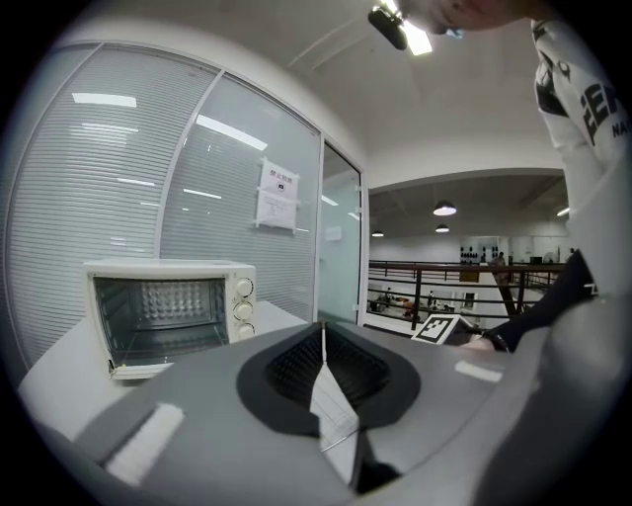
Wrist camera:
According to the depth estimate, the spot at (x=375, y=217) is 5.05 metres from the camera.
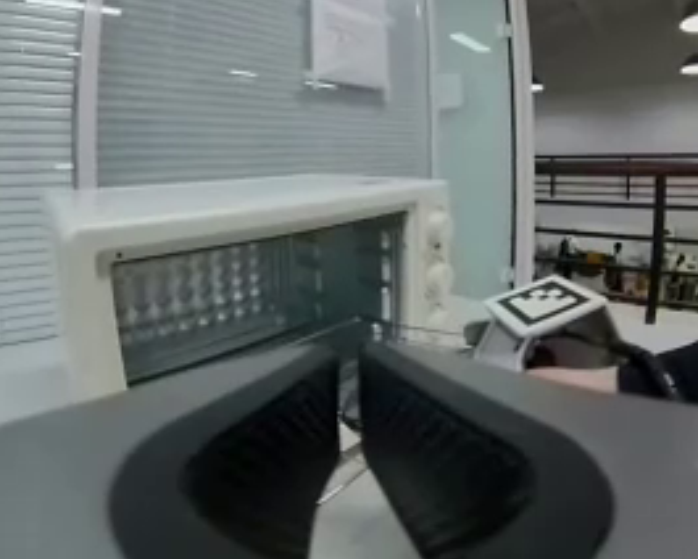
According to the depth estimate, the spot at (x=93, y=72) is 0.55 metres from the camera.
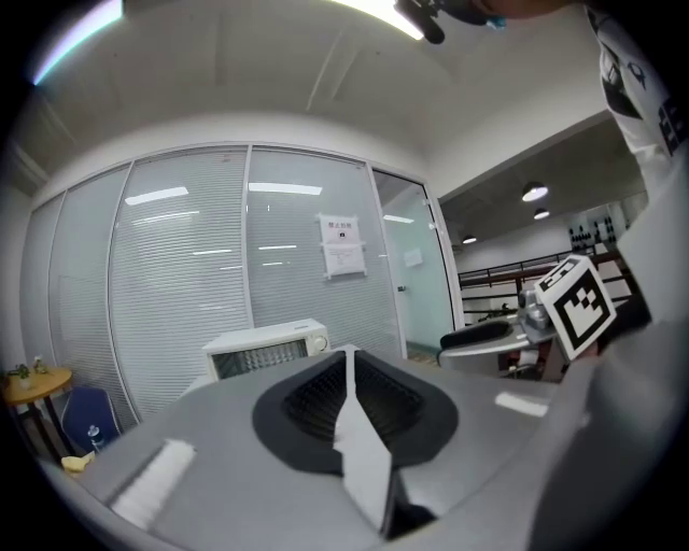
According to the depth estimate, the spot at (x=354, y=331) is 1.14 metres from the camera.
